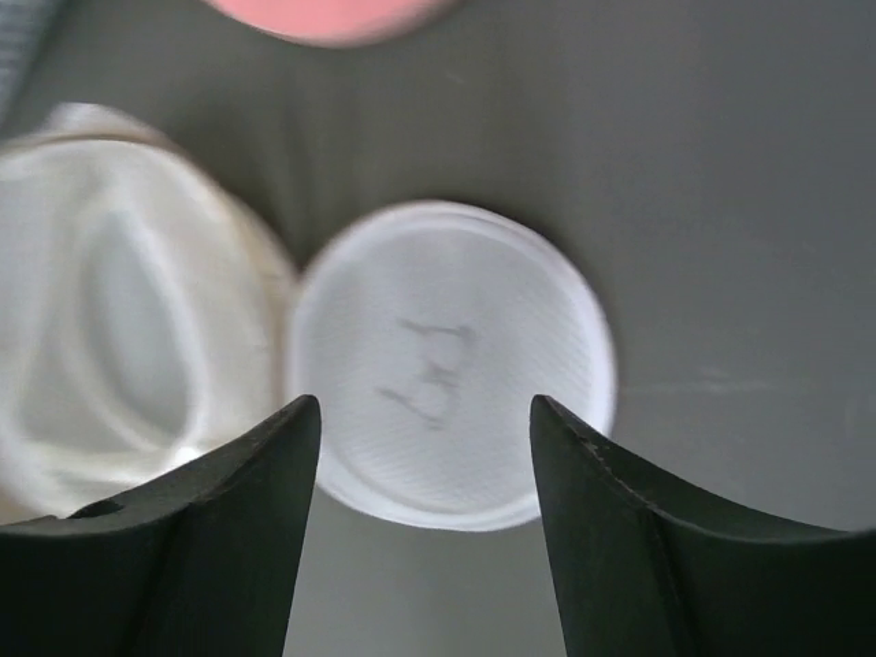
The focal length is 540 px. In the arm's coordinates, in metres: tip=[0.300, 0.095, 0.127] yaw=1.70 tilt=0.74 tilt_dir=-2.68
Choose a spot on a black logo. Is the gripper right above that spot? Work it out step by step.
Black logo: pixel (452, 362)
Spot straight below the gripper: (494, 336)
Error right in the picture ≈ -0.020 m
Error up in the picture ≈ -0.015 m
Picture right, in the arm's axes = (cos(yaw), sin(yaw)) = (cos(1.70), sin(1.70)) = (-0.129, 0.992)
Picture up, in the arm's axes = (-sin(yaw), cos(yaw)) = (-0.992, -0.129)
Move = error right · picture right + error up · picture up = -0.020 · (-0.129, 0.992) + (-0.015) · (-0.992, -0.129) = (0.017, -0.018) m
Target = tip + move = (0.300, 0.095) + (0.017, -0.018) = (0.317, 0.077) m
Length of the move = √(0.017² + (-0.018)²) = 0.025 m
Lined up (within 0.02 m)? 0.025 ≥ 0.02, so no
